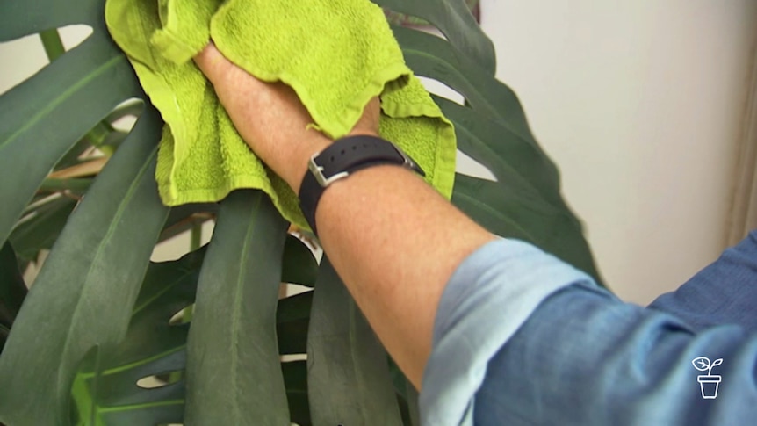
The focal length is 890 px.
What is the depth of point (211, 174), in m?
0.602
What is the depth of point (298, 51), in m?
0.563
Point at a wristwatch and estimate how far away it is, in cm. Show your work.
Pixel: (346, 165)
Opposite edges: (299, 190), (393, 144)
Size in pixels = sqrt((393 - 299)^2 + (190 - 144)^2) = 105 px
Physical size: about 6.3 cm
Depth = focal length * physical size / size in pixels = 890 * 6.3 / 105 = 53.4 cm
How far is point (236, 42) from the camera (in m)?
0.566
